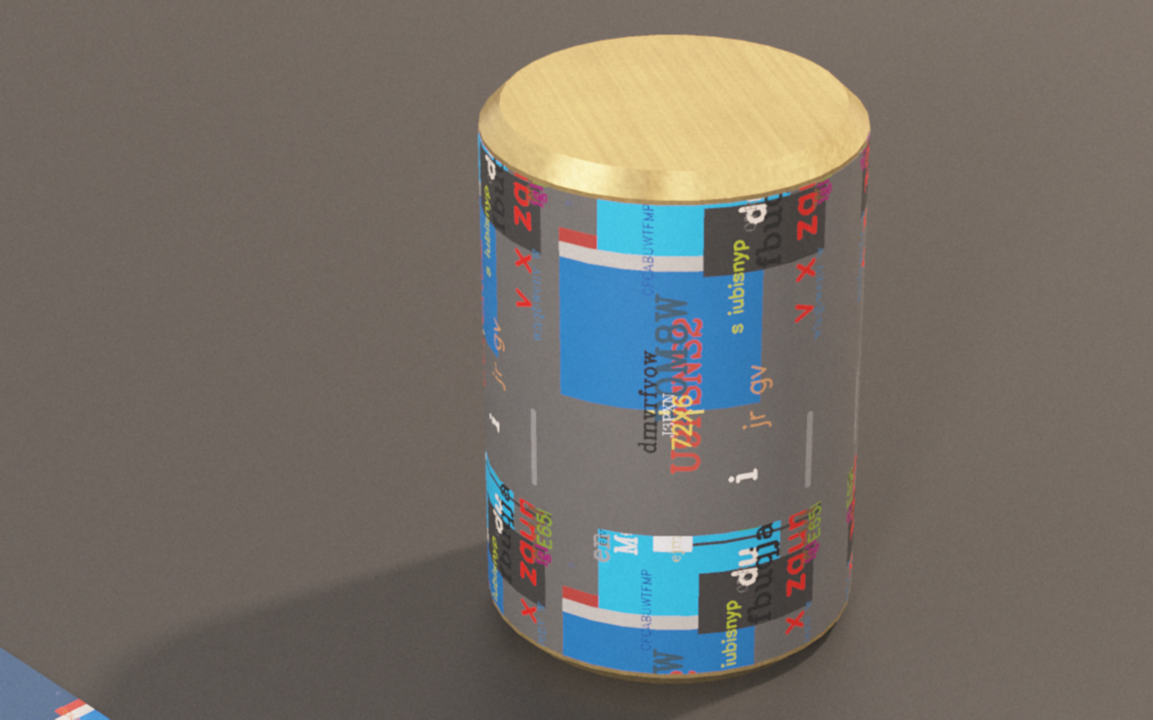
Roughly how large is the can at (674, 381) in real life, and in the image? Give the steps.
Physical size ≈ 12.7 cm
Opposite edges: (674, 35), (674, 683)
Size in pixels = 683 - 35 = 648 px
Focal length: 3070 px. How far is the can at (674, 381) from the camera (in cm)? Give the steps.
Depth = focal length · physical size / size in pixels = 3070 · 12.7 / 648 = 60.2 cm
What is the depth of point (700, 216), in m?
0.550
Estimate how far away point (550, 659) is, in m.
0.610
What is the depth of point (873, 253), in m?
0.773
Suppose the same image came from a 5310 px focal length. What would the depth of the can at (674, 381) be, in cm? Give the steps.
Depth = focal length · physical size / size in pixels = 5310 · 12.7 / 648 = 104.1 cm
